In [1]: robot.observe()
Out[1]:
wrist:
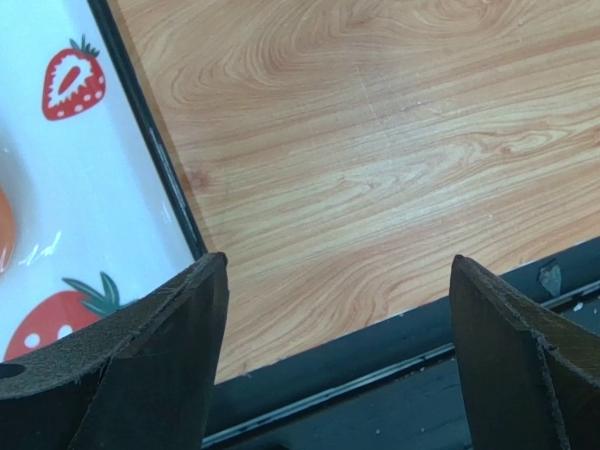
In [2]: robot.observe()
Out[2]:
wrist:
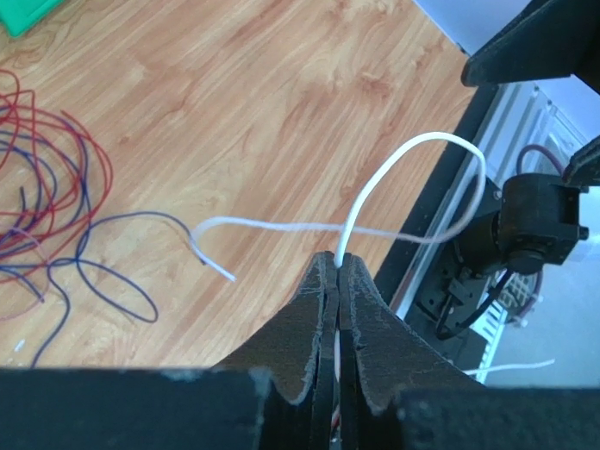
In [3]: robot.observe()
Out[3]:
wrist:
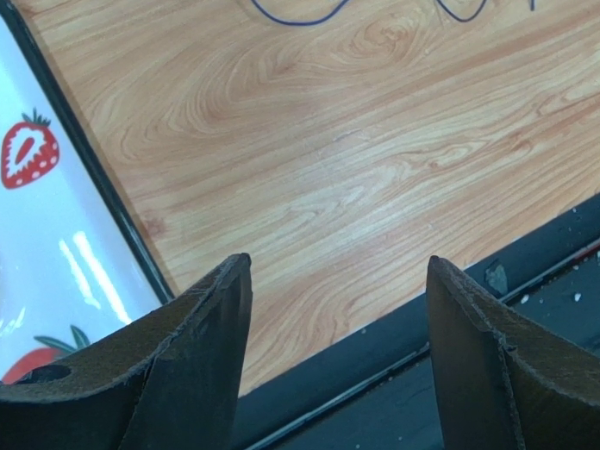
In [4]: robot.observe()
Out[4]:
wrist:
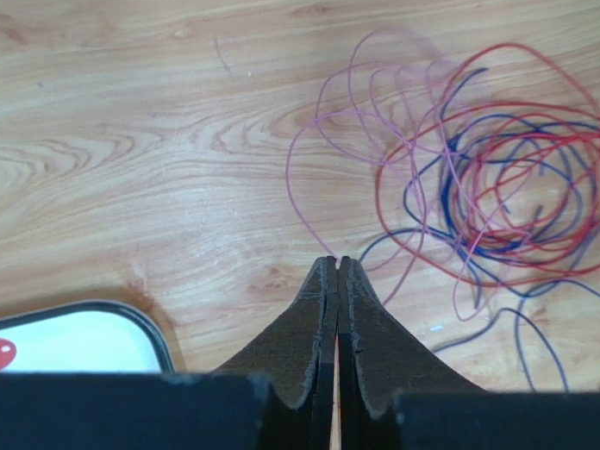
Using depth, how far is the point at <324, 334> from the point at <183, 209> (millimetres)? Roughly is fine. Straight line: 294 millimeters.
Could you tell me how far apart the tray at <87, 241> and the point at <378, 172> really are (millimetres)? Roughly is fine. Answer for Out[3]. approx 182 millimeters
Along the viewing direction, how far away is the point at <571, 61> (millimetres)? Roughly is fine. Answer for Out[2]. Depth: 280 millimeters.
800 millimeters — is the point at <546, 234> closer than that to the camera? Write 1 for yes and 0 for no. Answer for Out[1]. 1
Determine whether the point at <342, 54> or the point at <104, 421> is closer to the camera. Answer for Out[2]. The point at <104, 421> is closer to the camera.
